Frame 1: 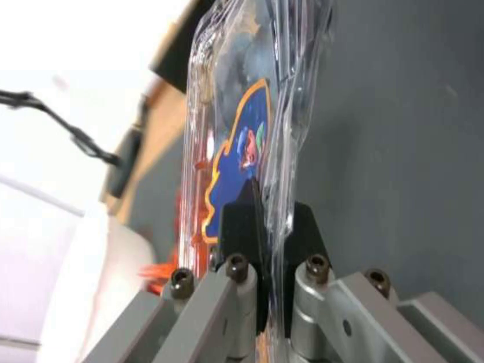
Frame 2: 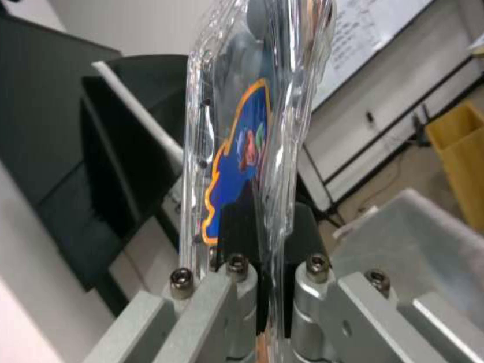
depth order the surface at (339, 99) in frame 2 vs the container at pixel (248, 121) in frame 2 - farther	the surface at (339, 99) in frame 2
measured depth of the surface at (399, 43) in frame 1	21.7 cm
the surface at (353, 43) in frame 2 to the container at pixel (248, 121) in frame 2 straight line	235.0 cm
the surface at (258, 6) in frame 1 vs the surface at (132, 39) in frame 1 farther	the surface at (132, 39) in frame 1
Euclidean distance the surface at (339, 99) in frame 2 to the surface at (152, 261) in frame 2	201.3 cm
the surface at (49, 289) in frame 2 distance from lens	72.5 cm
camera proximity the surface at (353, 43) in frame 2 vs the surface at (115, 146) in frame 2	the surface at (115, 146) in frame 2
